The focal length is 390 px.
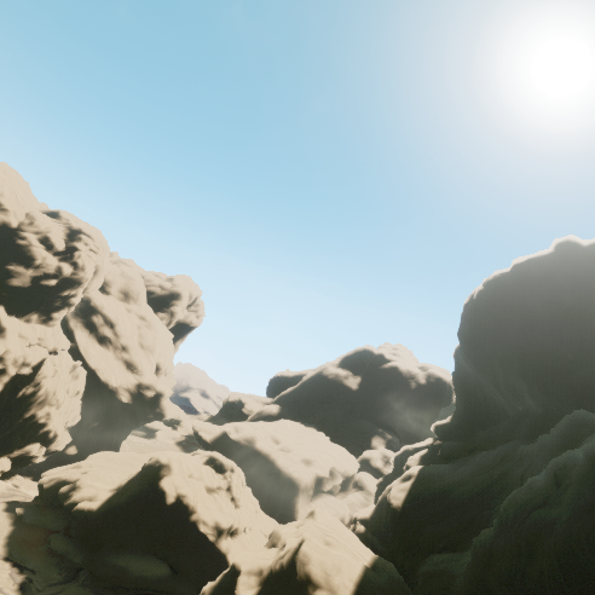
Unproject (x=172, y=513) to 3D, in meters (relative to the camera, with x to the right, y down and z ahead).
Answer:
(-12.83, 22.12, 39.26)

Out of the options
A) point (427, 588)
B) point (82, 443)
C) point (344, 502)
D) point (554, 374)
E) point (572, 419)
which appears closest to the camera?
point (427, 588)

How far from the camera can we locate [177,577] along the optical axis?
38245 mm

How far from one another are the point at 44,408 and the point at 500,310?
60.6m

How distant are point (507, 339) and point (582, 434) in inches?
652

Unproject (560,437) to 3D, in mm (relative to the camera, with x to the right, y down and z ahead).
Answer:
(19704, 10518, 29314)

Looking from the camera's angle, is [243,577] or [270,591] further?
[243,577]

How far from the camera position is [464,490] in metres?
36.6

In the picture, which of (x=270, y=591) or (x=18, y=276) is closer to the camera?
(x=270, y=591)

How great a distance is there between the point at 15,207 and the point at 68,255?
9.96 m

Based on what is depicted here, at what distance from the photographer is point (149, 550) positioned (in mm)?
39728

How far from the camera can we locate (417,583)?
104ft

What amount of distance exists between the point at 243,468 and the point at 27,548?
4616cm

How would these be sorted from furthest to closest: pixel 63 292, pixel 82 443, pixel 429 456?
pixel 82 443
pixel 63 292
pixel 429 456

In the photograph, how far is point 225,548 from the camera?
130 ft

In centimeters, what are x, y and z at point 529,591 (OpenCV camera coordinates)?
(1138, 1452, 1917)

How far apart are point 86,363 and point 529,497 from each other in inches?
2847

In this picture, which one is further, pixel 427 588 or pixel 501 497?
pixel 501 497

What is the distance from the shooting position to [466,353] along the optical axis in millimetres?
49138

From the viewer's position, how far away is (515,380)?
42262 mm

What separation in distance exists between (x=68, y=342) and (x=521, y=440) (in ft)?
201

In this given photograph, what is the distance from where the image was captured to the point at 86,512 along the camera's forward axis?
38.3 meters

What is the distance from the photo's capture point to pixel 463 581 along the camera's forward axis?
974 inches
